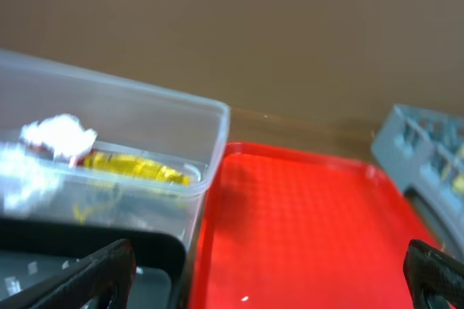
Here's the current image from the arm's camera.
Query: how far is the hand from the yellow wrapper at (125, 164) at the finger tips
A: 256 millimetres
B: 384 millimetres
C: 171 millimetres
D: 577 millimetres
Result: A
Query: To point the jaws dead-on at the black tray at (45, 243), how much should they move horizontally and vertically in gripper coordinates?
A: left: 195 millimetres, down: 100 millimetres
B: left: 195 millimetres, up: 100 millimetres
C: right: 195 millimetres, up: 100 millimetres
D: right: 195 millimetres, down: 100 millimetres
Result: A
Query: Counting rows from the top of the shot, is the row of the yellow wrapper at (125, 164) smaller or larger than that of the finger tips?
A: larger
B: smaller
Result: B
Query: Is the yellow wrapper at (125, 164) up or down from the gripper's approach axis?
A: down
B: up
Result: A
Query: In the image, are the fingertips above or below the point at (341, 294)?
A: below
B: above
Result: B
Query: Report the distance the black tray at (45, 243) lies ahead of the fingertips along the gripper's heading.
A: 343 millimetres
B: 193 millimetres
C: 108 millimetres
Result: C
